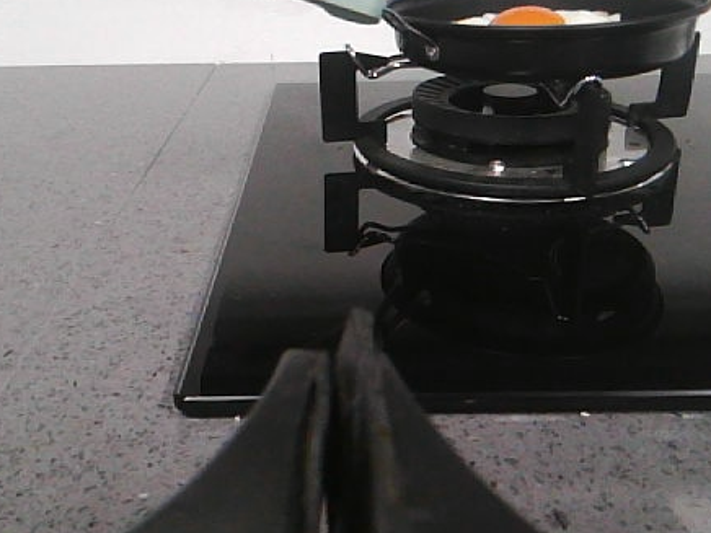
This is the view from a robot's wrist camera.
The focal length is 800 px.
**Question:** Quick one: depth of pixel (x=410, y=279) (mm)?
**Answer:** 326 mm

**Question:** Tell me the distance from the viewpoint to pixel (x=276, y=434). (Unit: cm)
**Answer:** 9.3 cm

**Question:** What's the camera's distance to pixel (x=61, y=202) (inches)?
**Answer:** 16.3 in

